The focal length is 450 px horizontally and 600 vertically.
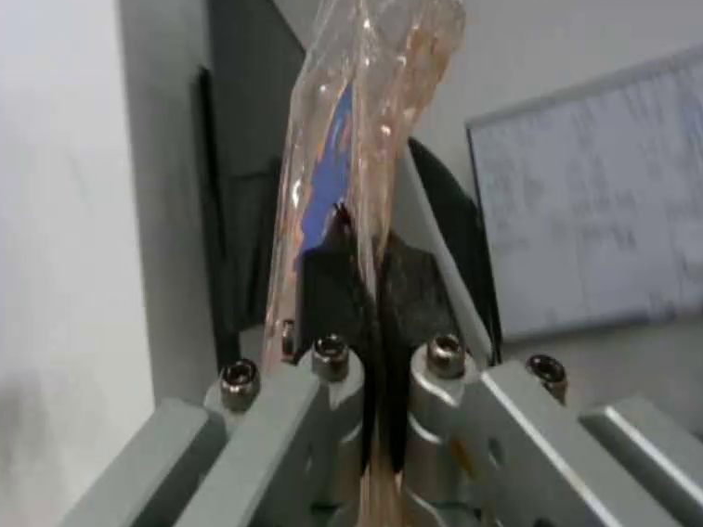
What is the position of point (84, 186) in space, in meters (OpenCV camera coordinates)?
(-0.523, -0.112, 0.845)

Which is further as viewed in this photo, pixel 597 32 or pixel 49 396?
pixel 597 32

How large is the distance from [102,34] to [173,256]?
0.350 metres

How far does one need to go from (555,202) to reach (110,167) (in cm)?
239.1

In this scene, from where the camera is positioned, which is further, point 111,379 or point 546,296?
point 546,296

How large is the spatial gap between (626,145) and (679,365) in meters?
1.002

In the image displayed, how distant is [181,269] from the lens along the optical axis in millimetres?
935

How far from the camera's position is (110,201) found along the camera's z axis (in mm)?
833

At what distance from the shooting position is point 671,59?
2.410 meters

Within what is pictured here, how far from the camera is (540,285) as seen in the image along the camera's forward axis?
8.670 feet

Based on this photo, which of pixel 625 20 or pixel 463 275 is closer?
pixel 463 275

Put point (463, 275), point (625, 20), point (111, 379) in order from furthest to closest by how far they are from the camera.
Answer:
point (625, 20) > point (463, 275) > point (111, 379)

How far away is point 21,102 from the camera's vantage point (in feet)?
2.858

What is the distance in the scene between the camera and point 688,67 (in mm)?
2439

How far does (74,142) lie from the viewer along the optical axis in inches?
33.33

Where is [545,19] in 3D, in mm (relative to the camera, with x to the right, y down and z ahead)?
(1049, -997, 2488)

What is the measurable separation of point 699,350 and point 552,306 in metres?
0.845

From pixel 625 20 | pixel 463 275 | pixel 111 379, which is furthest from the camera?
pixel 625 20

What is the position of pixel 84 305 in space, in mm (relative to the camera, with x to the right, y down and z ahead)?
(-525, 63, 854)

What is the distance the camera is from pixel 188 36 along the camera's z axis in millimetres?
1027

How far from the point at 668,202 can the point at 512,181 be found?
77.8cm

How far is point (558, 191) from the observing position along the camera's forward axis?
2598mm

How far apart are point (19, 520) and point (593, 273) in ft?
8.697
